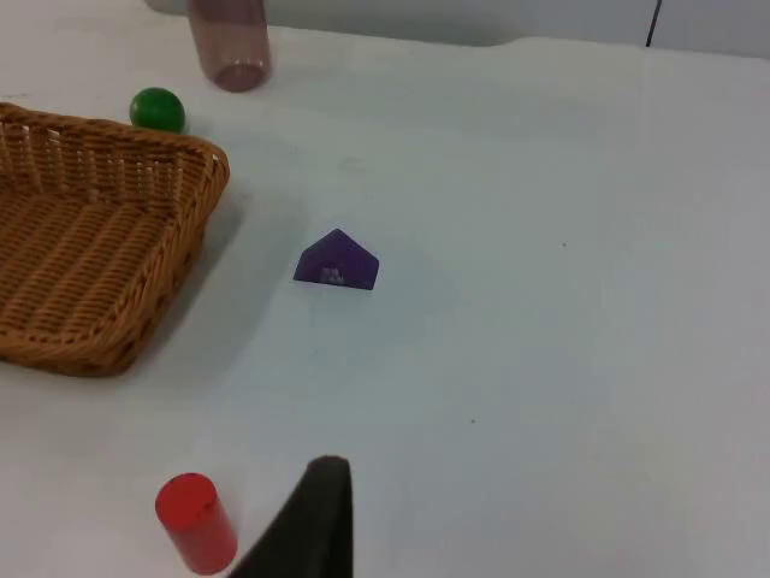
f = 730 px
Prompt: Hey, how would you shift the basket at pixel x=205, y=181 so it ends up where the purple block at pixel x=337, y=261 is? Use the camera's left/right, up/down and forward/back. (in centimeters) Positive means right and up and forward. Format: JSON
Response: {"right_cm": 8.8, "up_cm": -5.4, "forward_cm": 0.5}

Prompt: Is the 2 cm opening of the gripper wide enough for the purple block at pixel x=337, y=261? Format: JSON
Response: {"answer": false}

